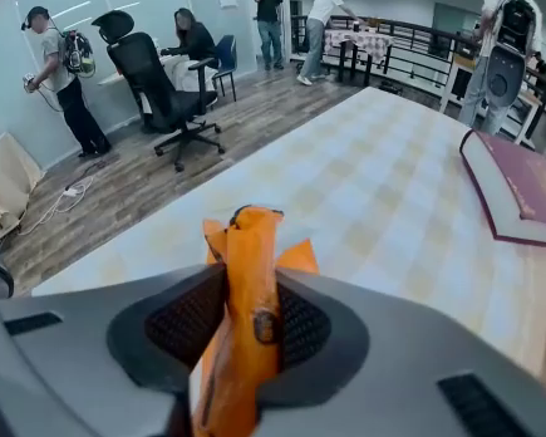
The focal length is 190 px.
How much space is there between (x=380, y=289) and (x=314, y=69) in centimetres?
306.7

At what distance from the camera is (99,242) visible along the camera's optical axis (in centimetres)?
97.9

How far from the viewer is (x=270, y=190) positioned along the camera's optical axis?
220 millimetres

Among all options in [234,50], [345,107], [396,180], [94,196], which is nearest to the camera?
[396,180]

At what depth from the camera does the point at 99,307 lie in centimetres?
5.1

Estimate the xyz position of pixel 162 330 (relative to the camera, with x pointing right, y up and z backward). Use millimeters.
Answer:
(-40, -46, -64)

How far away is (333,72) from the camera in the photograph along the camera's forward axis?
2.688 meters

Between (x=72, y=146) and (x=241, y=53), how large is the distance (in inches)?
119.55

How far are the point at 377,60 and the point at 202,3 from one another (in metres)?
2.582

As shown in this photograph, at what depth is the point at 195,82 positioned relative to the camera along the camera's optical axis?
139.1 cm

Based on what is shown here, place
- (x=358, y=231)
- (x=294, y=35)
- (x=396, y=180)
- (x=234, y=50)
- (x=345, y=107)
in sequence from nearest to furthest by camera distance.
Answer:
(x=358, y=231) < (x=396, y=180) < (x=345, y=107) < (x=234, y=50) < (x=294, y=35)

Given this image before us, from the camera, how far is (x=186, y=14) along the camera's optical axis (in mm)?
1080

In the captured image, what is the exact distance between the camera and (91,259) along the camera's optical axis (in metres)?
0.159

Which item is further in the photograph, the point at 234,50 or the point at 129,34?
the point at 234,50

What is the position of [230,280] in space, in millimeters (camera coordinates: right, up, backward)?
(-23, -35, -104)

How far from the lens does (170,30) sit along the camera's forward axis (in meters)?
1.462

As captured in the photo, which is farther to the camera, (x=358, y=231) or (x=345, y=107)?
(x=345, y=107)

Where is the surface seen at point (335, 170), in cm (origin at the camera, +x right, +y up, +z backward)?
(8.3, 6.0, -23.9)

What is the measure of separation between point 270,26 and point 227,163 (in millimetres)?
2756

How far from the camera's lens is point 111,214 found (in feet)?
3.637

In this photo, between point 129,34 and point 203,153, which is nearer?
point 129,34

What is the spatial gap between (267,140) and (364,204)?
150.3 centimetres

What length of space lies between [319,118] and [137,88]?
1263 millimetres
